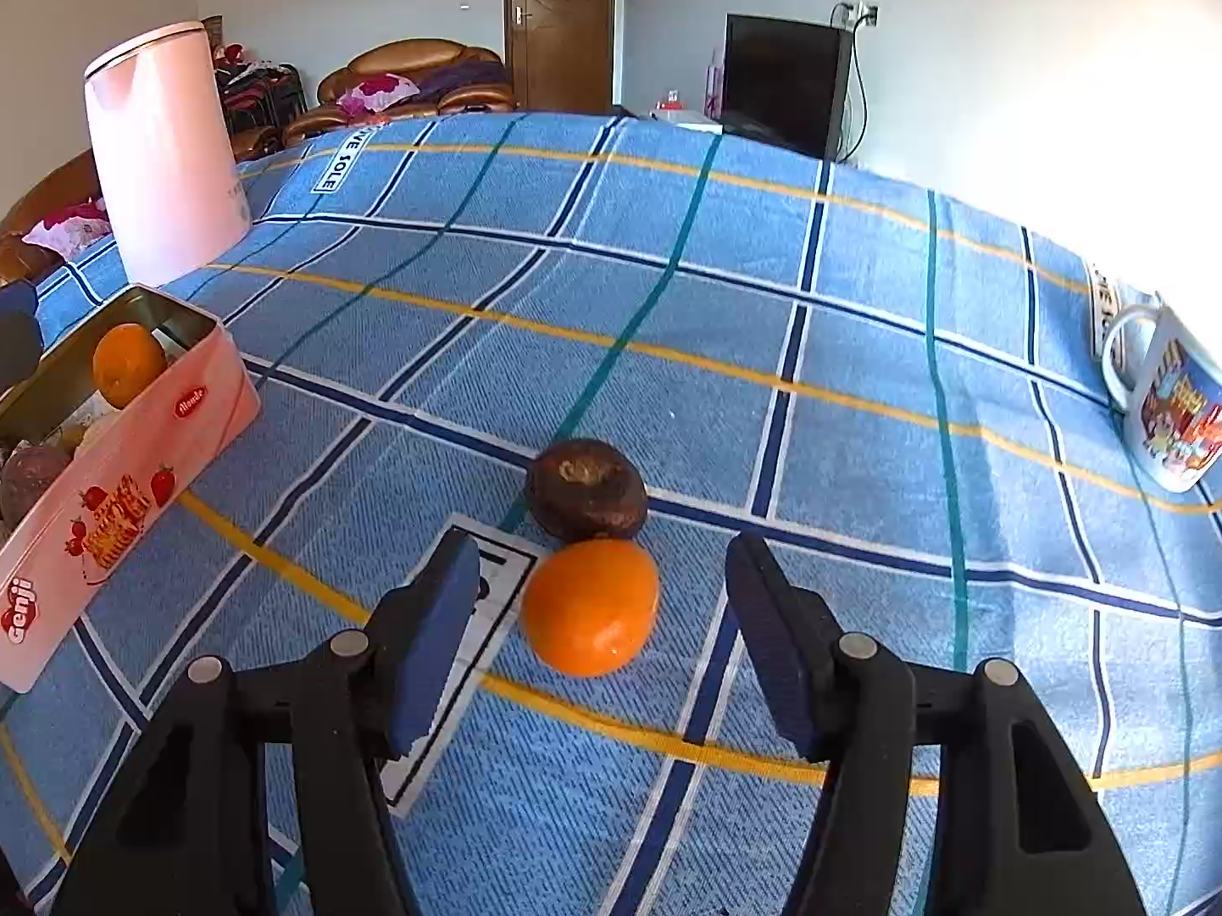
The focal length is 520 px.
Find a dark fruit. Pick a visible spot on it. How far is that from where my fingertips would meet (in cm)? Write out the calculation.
Where the fingertips would meet: pixel (604, 550), depth: about 12.9 cm
Dark fruit: pixel (586, 490), depth: about 15.3 cm
Ahead = object depth - fingertip depth = 15.3 - 12.9 = 2.4 cm
Right of the fingertips: about -0.5 cm
Down from the fingertips: about -1.2 cm
Straight-line distance = sqrt(ahead^2 + right^2 + down^2) = sqrt(2.4^2 + (-0.5)^2 + (-1.2)^2) = 2.7 cm
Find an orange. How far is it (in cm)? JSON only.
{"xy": [591, 605], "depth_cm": 11.8}
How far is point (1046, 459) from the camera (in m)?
0.183
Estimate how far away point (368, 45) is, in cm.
301.2
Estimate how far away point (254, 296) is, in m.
0.280
